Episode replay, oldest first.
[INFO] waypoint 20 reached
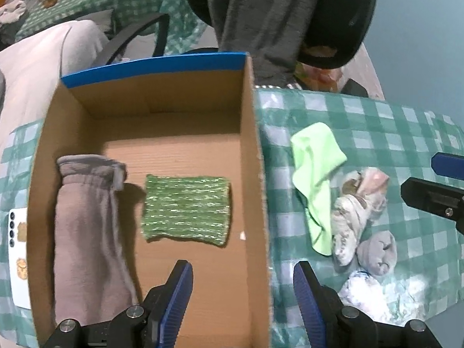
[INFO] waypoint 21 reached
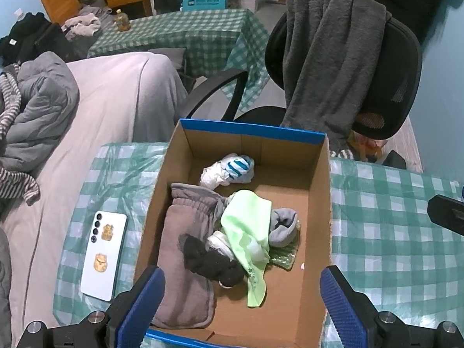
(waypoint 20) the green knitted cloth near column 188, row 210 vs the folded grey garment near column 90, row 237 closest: folded grey garment
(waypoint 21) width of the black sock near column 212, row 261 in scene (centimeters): 4.2
